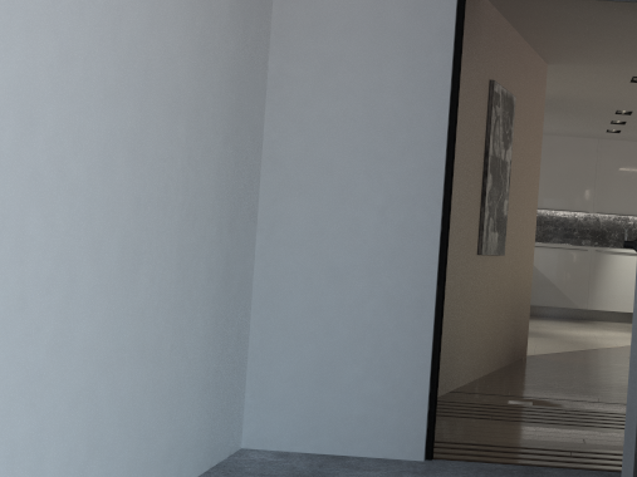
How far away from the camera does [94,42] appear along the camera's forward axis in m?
3.10

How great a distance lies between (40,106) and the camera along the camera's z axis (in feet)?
9.27

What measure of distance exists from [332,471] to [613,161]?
1130 cm

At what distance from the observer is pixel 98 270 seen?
3223 millimetres

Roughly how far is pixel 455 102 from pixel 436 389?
1.22 meters

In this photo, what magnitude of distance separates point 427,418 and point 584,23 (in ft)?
12.5

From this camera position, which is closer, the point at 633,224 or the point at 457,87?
the point at 457,87

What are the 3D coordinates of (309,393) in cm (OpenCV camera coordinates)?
(-3, 65, 474)

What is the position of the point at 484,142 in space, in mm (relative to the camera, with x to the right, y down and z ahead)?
(1079, -636, 7248)

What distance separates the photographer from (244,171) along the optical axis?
4546 millimetres

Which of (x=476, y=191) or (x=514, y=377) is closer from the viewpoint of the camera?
(x=476, y=191)

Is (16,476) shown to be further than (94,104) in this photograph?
No

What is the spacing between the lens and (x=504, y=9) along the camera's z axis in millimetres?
7293

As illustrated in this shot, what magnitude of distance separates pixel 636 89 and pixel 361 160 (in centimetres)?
619

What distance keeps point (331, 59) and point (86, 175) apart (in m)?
1.85

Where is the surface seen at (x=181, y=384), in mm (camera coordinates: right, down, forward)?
(-457, 503, 3977)

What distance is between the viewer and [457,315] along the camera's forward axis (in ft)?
22.6

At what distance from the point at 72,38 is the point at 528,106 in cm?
607

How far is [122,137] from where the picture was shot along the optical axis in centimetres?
332

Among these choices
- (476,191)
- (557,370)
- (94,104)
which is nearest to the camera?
(94,104)

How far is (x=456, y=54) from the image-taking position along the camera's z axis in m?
4.65

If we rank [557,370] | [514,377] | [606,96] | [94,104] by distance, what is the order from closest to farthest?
[94,104]
[514,377]
[557,370]
[606,96]

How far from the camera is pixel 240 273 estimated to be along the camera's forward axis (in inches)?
181
